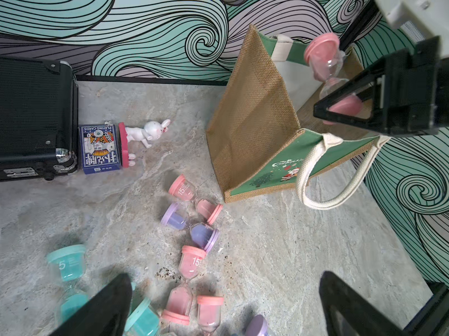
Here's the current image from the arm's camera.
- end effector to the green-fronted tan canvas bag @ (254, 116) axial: 237 millimetres.
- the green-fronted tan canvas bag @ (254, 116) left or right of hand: Right.
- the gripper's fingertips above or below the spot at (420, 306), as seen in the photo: Above.
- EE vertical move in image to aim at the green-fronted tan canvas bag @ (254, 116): Up.
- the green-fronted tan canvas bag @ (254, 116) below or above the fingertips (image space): Above.
